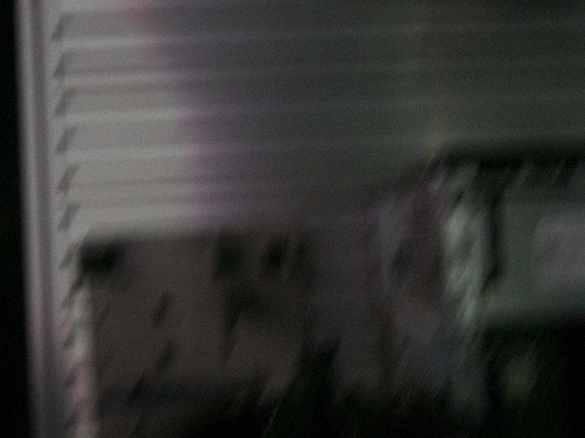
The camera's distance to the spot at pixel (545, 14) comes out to 0.382 meters.
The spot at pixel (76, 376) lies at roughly 0.365 meters from the camera.
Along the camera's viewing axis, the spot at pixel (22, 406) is 0.373 meters out.
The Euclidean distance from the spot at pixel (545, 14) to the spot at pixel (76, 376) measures 0.620 meters.
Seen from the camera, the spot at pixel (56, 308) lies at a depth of 0.363 meters.
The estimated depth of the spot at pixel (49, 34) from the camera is 0.373 meters.
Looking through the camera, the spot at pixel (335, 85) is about 0.375 meters away.
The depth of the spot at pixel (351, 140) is 0.374 meters.
